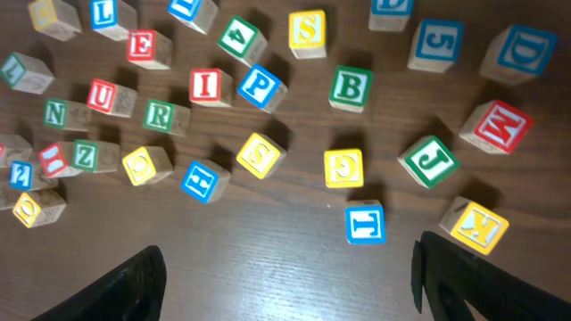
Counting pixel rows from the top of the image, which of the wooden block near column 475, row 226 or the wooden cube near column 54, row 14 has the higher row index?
the wooden block

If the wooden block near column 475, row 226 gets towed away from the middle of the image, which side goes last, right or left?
left

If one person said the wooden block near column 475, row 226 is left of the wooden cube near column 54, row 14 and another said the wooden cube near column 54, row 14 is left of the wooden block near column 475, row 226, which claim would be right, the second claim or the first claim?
the second claim

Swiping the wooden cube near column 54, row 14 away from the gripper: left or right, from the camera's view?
left

